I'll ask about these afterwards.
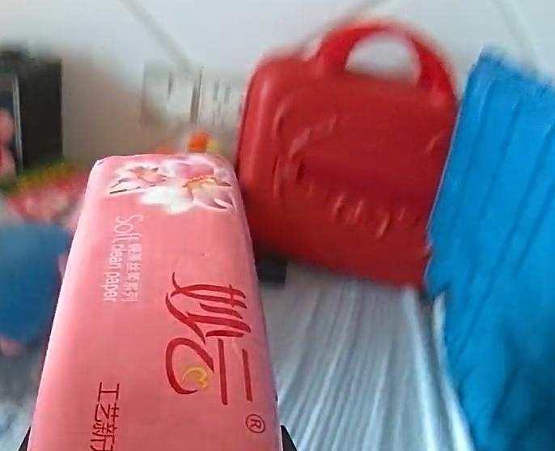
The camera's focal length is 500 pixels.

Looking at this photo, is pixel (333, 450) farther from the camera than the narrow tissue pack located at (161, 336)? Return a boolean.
True
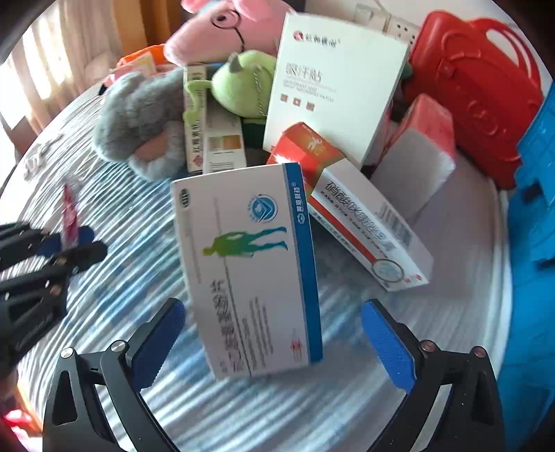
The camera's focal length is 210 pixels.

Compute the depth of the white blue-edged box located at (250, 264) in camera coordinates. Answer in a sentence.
I'd say 9.6 centimetres.
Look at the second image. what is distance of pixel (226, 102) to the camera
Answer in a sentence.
That's 13.4 centimetres.
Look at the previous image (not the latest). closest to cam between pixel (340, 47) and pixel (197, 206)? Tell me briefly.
Looks like pixel (197, 206).
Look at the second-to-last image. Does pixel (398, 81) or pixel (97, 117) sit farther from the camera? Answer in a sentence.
I'd go with pixel (97, 117).
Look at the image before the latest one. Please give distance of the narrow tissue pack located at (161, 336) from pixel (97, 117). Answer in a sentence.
The distance is about 67.8 centimetres.
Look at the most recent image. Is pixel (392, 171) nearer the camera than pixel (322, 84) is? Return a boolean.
False
